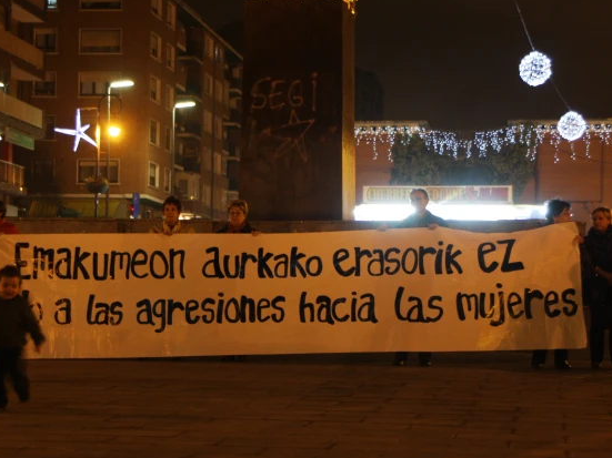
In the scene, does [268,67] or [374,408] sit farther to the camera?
[268,67]

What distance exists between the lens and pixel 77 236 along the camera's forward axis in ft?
43.3

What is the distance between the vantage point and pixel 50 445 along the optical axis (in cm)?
739

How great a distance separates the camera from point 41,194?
77242mm

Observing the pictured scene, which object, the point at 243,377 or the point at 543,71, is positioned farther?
the point at 543,71

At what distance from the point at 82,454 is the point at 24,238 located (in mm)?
6401

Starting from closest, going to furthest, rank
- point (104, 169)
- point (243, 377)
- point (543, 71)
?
point (243, 377)
point (543, 71)
point (104, 169)

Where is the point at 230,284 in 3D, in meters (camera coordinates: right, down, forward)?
(-0.78, 0.58, 13.01)

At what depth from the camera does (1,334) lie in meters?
9.11

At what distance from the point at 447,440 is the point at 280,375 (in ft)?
13.9

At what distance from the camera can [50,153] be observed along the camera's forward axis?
77.3 m

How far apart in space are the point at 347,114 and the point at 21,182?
49205mm

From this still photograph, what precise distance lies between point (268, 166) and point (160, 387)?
197 inches

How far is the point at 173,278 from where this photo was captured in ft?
42.8

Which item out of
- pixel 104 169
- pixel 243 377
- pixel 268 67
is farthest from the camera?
pixel 104 169

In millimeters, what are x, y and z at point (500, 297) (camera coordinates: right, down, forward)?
(2014, 714, 13042)

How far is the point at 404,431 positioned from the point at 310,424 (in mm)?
699

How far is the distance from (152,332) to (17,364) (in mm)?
3854

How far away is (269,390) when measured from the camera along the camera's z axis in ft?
34.0

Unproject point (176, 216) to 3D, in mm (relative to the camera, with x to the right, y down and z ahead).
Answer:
(-1359, -128, 13092)

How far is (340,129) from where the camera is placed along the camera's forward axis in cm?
1494

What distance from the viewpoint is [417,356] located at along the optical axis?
14.4 metres

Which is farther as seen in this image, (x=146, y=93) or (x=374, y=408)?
(x=146, y=93)
